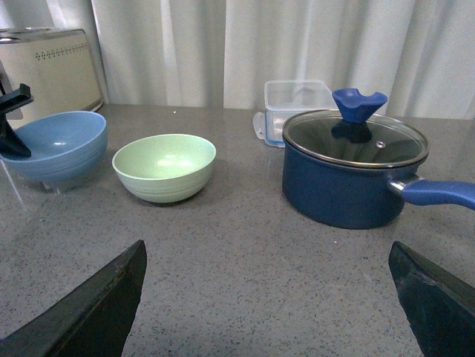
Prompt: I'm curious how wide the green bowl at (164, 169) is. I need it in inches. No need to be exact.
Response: 5 inches

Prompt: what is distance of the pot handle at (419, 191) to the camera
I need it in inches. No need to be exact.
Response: 11 inches

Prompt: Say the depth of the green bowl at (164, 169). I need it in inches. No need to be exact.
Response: 17 inches

